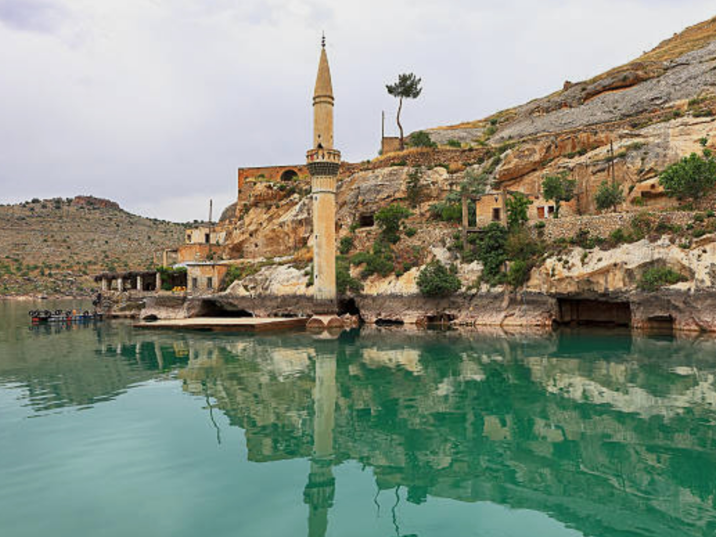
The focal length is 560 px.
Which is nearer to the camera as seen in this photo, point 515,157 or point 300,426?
point 300,426

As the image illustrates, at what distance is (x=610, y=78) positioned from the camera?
158 feet

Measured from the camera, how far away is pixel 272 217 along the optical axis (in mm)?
46448

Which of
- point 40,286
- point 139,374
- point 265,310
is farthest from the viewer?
point 40,286

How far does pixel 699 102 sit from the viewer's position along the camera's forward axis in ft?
118

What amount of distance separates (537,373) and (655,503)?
9.04m

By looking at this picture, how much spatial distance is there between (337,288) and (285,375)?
54.9ft

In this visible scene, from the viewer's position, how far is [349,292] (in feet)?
109

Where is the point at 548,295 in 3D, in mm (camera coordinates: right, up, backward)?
(9560, -1333, -27608)

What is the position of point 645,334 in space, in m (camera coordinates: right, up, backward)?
(12.38, -2.86, -23.64)

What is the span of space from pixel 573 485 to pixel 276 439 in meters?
5.11

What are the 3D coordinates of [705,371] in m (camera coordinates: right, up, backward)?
(9.59, -2.83, -15.10)

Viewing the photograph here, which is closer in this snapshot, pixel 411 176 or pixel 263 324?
pixel 263 324

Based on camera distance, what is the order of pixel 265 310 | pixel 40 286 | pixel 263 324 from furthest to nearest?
pixel 40 286
pixel 265 310
pixel 263 324

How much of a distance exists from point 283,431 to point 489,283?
20916mm

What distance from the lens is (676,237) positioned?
974 inches

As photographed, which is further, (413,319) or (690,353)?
(413,319)

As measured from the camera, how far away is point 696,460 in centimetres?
819

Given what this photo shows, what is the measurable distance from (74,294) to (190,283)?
45.6 meters

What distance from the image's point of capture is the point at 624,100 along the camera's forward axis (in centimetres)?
4319

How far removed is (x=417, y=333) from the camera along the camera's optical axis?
27.1 m

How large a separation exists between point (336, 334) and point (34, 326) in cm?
2022

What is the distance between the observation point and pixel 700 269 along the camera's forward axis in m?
23.3
